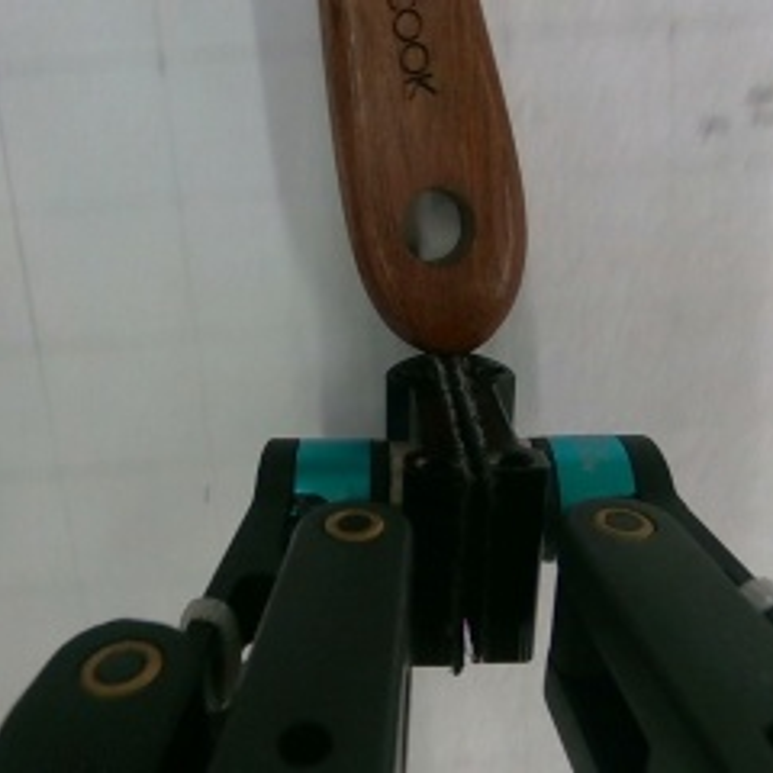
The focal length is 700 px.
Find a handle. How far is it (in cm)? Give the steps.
Position in the image: (429, 175)
Edge pixels: (343, 183), (515, 161)
Size in the image = √((515 - 343)² + (183 - 161)²) = 173 px
True size ≈ 2.1 cm
Distance from the camera = focal length · true size / size in the image = 700 · 2.1 / 173 = 8.5 cm
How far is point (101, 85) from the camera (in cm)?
9.8
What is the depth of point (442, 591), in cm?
7.3
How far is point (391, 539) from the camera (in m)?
0.06
